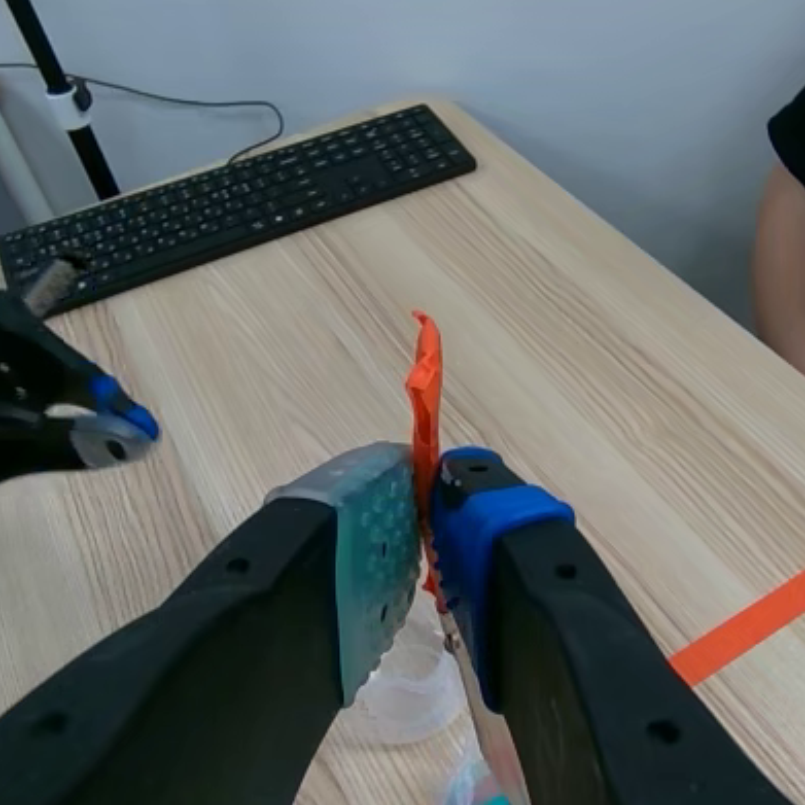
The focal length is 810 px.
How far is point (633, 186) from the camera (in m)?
0.91
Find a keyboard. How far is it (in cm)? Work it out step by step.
Position in the image: (151, 235)
Edge pixels: (6, 282), (455, 138)
Apparent size = √((455 − 6)² + (282 − 138)²) = 472 px
Actual size ≈ 41.5 cm
Distance = focal length × actual size ÷ apparent size = 810 × 41.5 ÷ 472 = 71.2 cm
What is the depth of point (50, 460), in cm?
33.5
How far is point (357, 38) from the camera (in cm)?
82.9
